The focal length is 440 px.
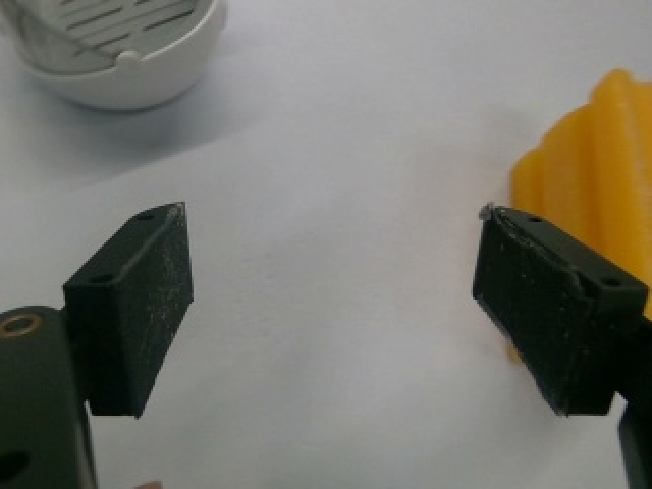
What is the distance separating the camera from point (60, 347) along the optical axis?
0.213 feet

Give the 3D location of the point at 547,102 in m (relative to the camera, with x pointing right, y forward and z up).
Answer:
(0.132, 0.270, 0.085)

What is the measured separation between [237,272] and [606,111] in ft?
0.519

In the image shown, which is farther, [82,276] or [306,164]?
[306,164]

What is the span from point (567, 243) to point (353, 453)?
0.110 m

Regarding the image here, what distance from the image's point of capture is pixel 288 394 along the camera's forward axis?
16.3cm

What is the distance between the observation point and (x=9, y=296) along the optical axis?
157 millimetres

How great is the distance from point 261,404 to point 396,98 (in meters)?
0.174

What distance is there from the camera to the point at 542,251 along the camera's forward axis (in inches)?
3.43

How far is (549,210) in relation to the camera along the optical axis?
192 mm

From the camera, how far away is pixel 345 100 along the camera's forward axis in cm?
23.6

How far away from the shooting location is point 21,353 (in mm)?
63

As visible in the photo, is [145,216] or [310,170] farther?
[310,170]

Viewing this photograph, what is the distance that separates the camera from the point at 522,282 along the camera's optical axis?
0.297 feet

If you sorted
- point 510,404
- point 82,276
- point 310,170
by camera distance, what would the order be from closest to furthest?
point 82,276 < point 510,404 < point 310,170

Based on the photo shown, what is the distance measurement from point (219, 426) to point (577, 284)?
0.125 metres

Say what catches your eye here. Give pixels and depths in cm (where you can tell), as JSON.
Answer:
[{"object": "yellow block", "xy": [632, 194], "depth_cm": 15.0}, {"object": "white dish", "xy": [119, 49]}]

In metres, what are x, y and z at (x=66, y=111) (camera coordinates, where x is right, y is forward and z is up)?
(-0.119, 0.196, 0.061)
